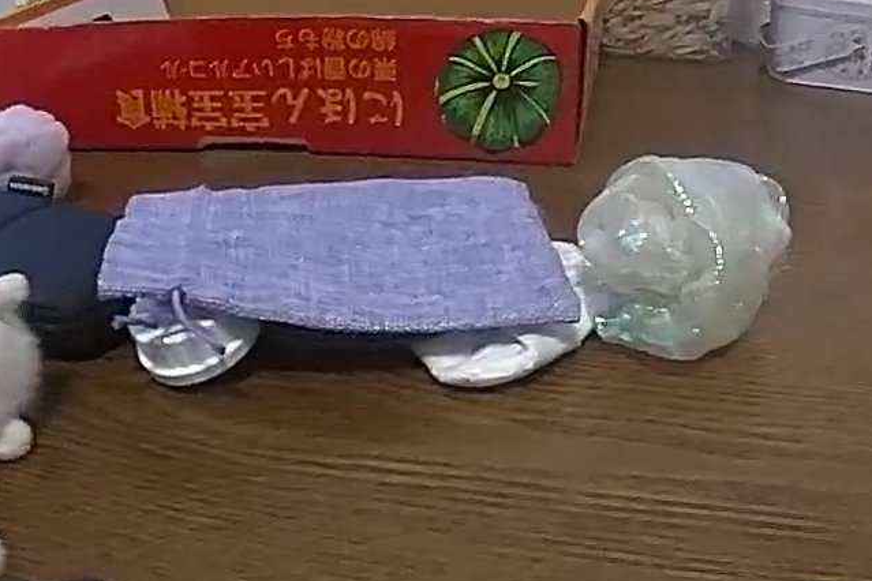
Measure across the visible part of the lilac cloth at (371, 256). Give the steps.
Physical size ≈ 13.8 cm
Endpoints: (103, 261), (555, 254)
Size in pixels = √((555 - 103)² + (261 - 254)²) = 452 px
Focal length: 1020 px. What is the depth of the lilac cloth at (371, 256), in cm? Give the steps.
Distance from the camera = focal length · physical size / size in pixels = 1020 · 13.8 / 452 = 31.1 cm
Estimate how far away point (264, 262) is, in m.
0.30
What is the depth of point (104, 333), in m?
0.31
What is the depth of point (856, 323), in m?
0.34
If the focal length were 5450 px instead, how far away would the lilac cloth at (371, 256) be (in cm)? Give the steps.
Distance from the camera = focal length · physical size / size in pixels = 5450 · 13.8 / 452 = 166.4 cm
